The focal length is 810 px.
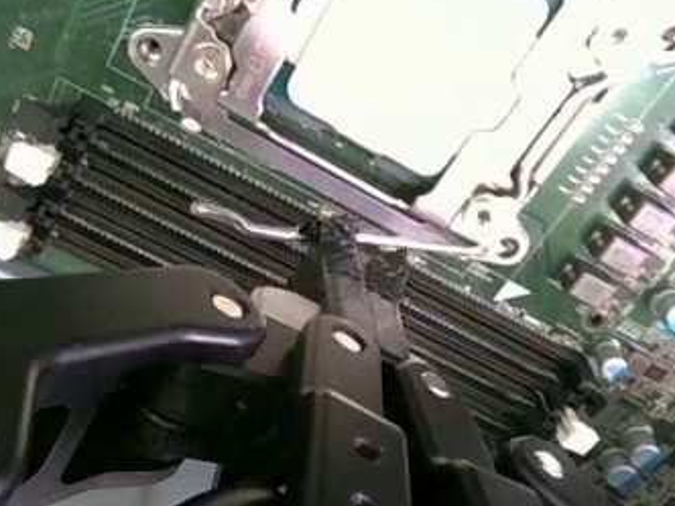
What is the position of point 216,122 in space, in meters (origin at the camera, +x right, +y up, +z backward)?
(-0.027, 0.028, -0.181)

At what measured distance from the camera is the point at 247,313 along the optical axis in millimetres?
113

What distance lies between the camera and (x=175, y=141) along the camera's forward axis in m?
0.18

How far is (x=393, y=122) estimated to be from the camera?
0.18 m

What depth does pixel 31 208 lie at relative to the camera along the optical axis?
0.18m

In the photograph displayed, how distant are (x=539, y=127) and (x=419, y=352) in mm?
64

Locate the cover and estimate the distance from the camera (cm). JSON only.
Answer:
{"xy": [224, 9], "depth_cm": 16.6}

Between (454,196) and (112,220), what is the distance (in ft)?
0.26

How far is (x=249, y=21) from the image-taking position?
0.547 feet

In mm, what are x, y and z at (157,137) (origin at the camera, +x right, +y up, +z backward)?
(-41, 26, -183)

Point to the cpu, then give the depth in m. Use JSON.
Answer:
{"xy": [415, 29], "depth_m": 0.167}

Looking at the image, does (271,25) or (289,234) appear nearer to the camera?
(271,25)

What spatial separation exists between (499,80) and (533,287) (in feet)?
0.18

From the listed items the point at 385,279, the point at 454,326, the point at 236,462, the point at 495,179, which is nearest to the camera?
the point at 236,462

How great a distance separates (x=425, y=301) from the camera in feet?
0.66

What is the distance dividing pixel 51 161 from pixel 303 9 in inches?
2.41

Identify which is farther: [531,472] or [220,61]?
[220,61]

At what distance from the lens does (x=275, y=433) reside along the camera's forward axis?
10.3 cm

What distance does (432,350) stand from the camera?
8.24 inches

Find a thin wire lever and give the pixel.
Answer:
(244, 222)
